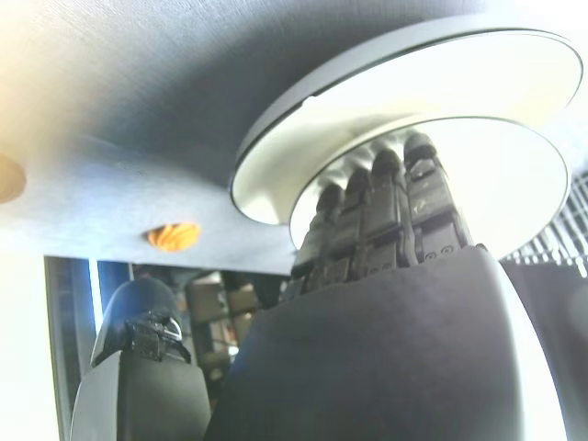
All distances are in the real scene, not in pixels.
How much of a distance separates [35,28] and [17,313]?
0.43 meters

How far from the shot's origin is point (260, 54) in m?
0.12

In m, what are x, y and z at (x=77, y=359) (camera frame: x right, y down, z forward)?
(-0.332, 0.176, 0.417)

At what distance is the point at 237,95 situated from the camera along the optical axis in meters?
0.13

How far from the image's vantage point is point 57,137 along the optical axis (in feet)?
0.41

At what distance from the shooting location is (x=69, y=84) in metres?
0.10

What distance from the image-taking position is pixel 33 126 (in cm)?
11.5

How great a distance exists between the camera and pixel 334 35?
4.55 inches

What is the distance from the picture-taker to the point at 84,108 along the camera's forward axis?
0.12 m

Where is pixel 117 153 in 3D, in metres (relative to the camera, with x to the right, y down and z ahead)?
(-0.096, -0.039, 0.146)

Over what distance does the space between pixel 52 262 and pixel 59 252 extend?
240 millimetres

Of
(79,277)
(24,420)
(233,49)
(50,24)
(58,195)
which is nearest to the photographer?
(50,24)

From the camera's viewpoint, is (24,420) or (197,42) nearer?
(197,42)

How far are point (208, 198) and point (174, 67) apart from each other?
12.1 centimetres

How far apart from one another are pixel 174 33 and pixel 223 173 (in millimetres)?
99

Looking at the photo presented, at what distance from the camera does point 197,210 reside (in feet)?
0.78

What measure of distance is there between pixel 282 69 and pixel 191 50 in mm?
36

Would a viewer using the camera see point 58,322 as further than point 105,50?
Yes

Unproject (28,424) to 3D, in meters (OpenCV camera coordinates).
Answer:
(-0.347, 0.230, 0.351)

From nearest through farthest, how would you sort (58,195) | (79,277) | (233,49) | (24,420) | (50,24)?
(50,24), (233,49), (58,195), (24,420), (79,277)

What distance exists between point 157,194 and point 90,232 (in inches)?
2.88

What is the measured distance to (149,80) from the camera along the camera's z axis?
0.366ft
